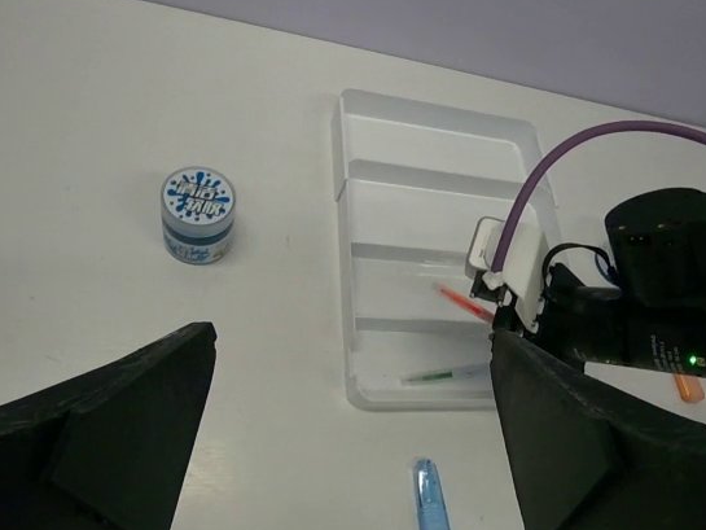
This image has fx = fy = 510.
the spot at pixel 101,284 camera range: 45.9 cm
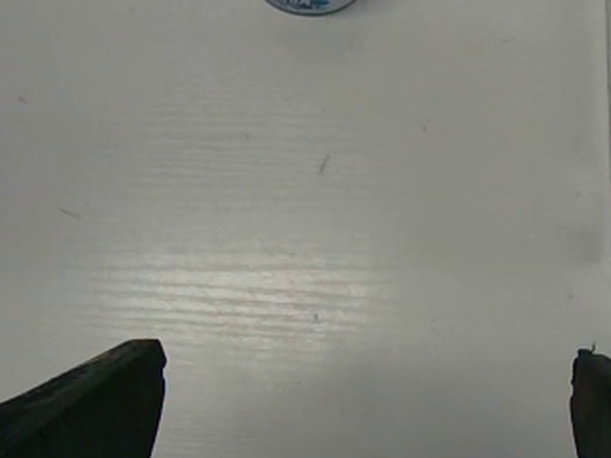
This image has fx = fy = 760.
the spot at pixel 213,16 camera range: 36.4 cm
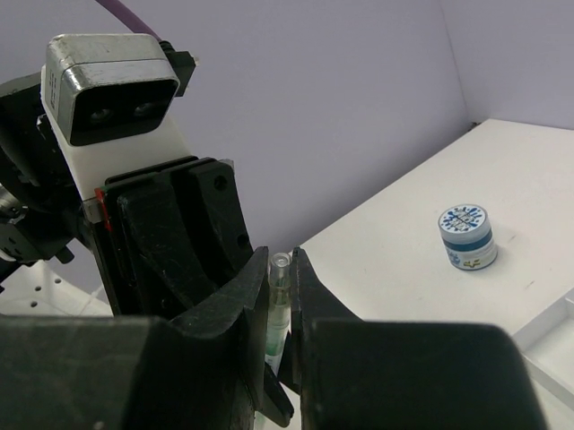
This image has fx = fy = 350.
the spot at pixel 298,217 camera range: 78.3 cm
